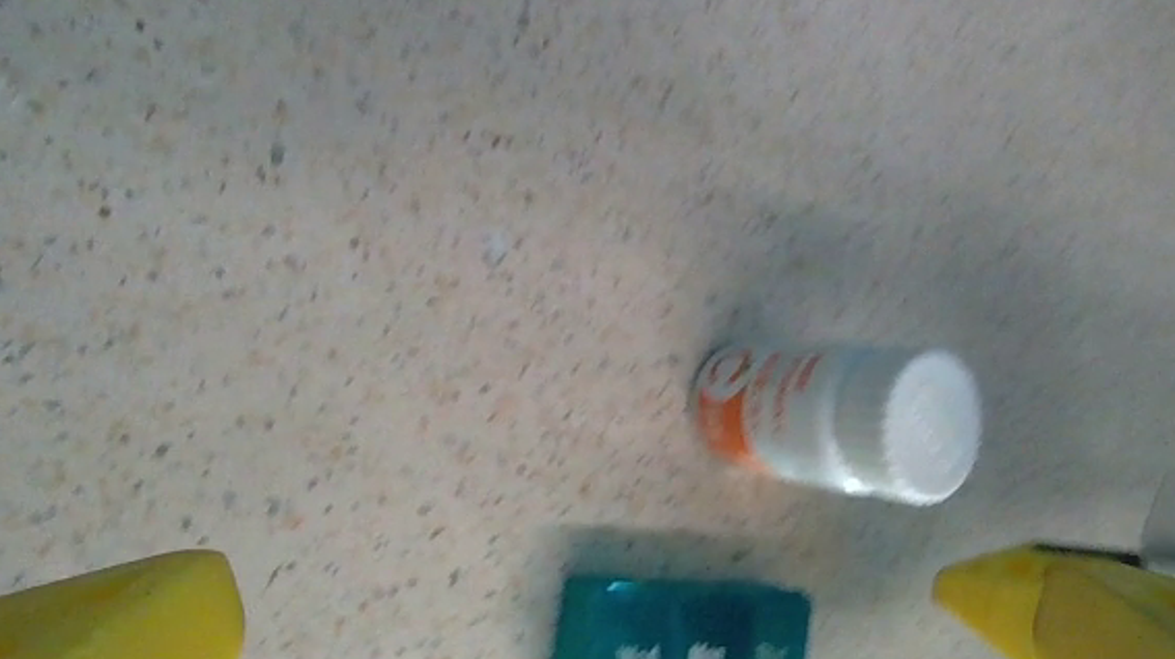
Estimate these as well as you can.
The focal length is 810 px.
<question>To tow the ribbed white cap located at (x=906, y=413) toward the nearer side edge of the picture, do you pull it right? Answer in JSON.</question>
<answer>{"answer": "yes"}</answer>
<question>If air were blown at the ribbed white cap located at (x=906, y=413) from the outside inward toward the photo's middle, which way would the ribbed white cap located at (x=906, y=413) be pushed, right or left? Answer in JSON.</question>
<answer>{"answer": "left"}</answer>
